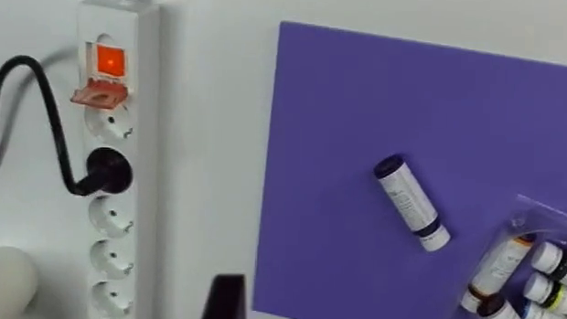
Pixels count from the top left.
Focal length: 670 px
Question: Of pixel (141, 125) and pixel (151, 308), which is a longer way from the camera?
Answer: pixel (151, 308)

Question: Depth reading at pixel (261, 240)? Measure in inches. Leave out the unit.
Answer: 22.5

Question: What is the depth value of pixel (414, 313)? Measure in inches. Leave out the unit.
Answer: 22.0

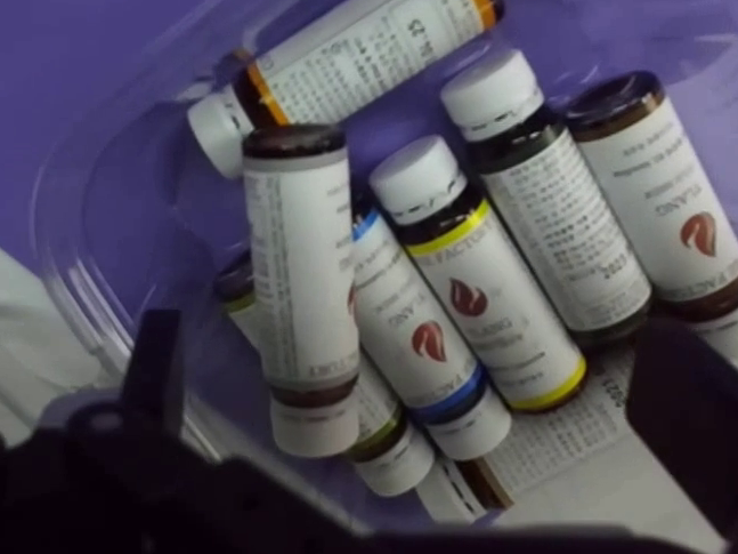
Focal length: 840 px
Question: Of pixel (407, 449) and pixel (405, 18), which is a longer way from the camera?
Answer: pixel (407, 449)

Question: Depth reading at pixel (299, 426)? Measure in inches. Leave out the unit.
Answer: 8.0

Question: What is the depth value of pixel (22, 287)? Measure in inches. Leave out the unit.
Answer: 9.2

